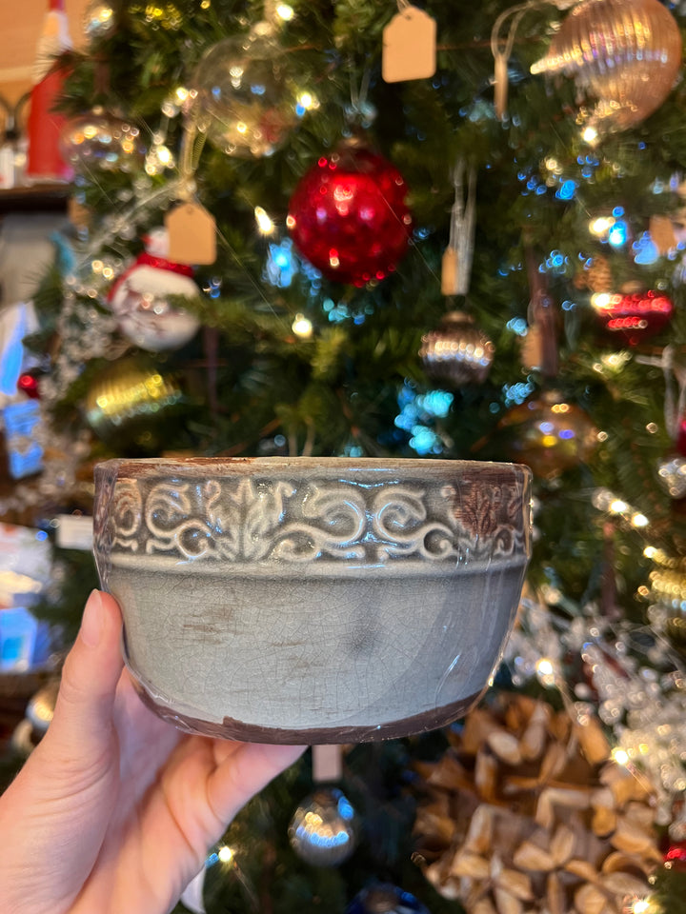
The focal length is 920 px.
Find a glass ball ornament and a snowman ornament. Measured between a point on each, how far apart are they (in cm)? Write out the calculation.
Glass ball ornament: at (352, 216), depth ≈ 65.0 cm
Snowman ornament: at (153, 298), depth ≈ 71.5 cm
Gap in the image plane ≈ 16.1 cm
Depth gap = 71.5 - 65.0 = 6.5 cm
Distance = √(gap in the image plane² + depth gap²) = √(16.1² + 6.5²) = 17.4 cm
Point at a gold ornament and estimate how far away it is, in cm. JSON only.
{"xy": [128, 396], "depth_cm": 73.5}
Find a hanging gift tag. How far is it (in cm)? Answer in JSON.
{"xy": [409, 47], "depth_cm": 63.3}
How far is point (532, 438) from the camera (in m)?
0.70
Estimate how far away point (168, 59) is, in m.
0.77
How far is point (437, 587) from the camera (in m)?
0.41
